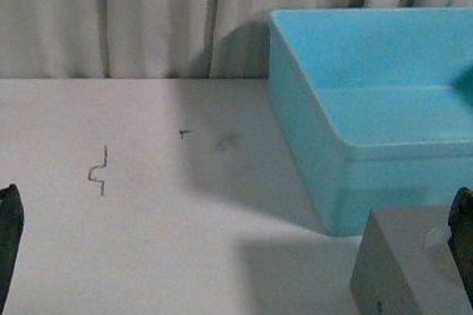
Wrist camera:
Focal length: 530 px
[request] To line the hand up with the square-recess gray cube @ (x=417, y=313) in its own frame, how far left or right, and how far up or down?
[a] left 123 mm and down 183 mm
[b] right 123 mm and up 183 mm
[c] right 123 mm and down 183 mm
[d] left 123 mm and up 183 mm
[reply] c
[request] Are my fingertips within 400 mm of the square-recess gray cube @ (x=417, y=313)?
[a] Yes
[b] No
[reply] a
